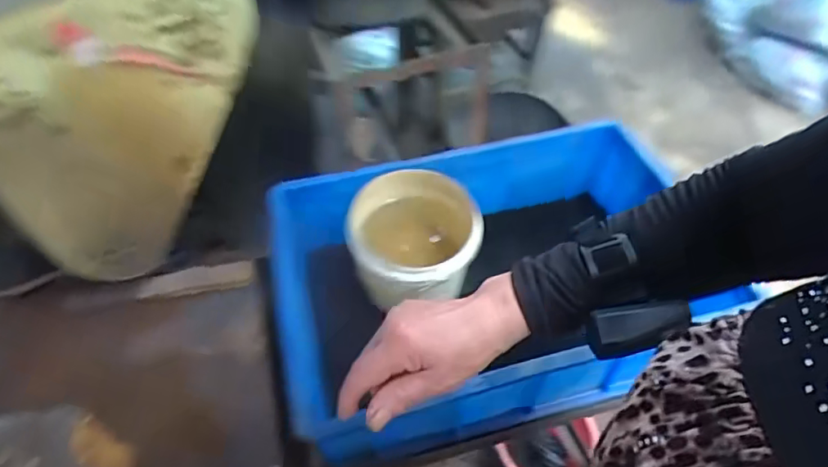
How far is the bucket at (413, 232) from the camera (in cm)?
68.0
